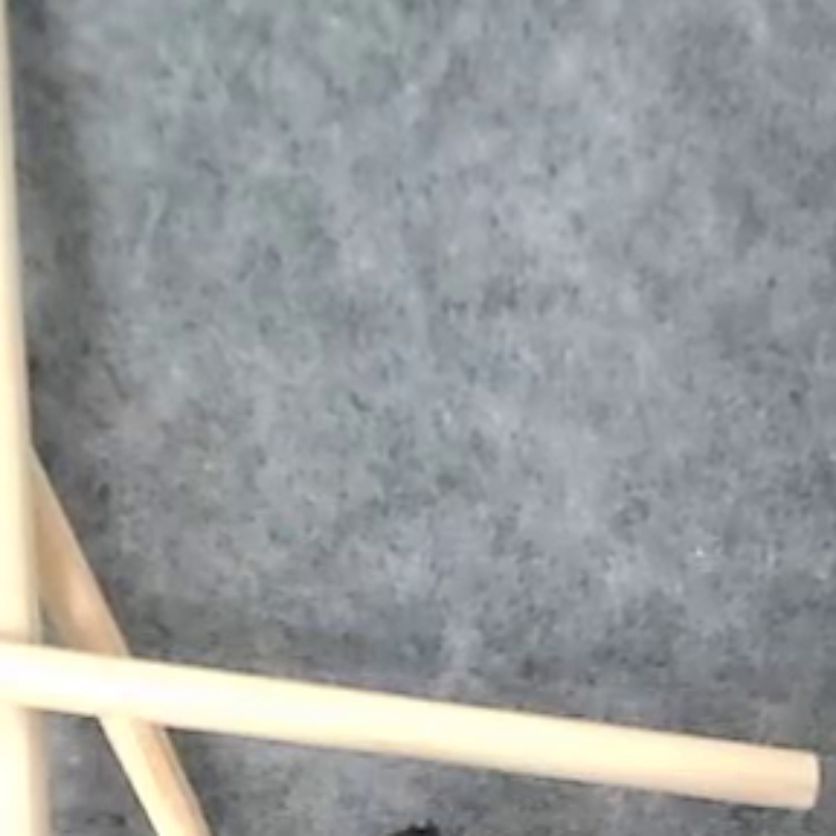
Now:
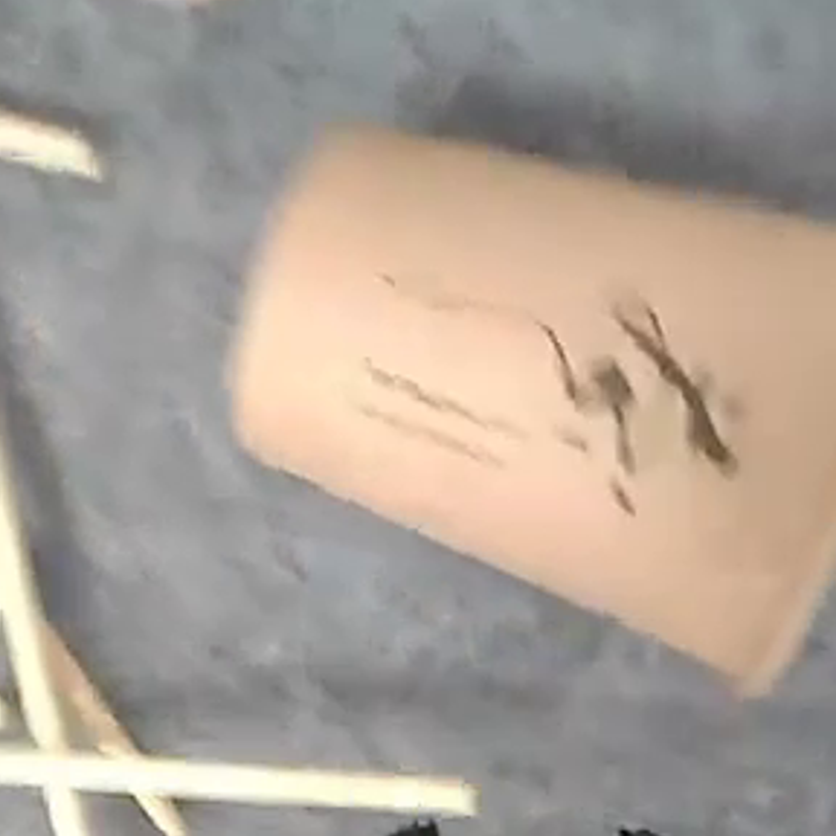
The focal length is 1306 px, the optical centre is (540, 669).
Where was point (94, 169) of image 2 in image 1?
out of view
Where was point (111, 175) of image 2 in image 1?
out of view
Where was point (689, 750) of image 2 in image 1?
out of view
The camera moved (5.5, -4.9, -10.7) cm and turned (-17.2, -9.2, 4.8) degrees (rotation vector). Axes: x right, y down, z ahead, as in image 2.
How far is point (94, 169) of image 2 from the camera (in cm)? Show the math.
In image 1: out of view, so can't triangulate
Estimated depth ≈ 21.8 cm
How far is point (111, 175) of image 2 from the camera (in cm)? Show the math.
In image 1: out of view, so can't triangulate
Estimated depth ≈ 21.9 cm
